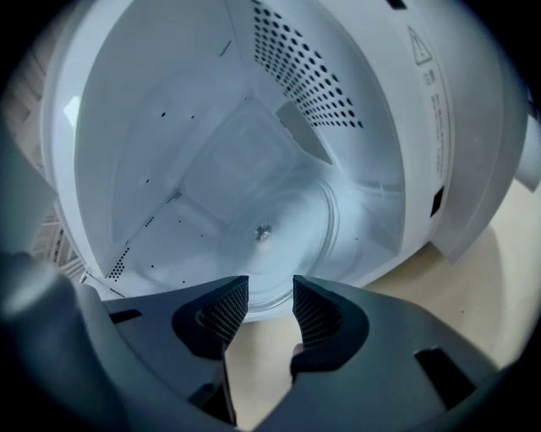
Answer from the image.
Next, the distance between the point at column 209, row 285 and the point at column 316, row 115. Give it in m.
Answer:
0.129 m
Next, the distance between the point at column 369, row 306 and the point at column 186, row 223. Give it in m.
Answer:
0.346 m
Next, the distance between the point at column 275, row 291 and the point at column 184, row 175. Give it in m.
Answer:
0.301 m
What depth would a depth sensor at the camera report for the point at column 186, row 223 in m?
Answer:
0.279 m
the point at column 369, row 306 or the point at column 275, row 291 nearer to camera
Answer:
the point at column 369, row 306
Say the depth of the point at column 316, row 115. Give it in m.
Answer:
0.065 m
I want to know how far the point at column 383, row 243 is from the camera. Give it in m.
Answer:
0.084 m
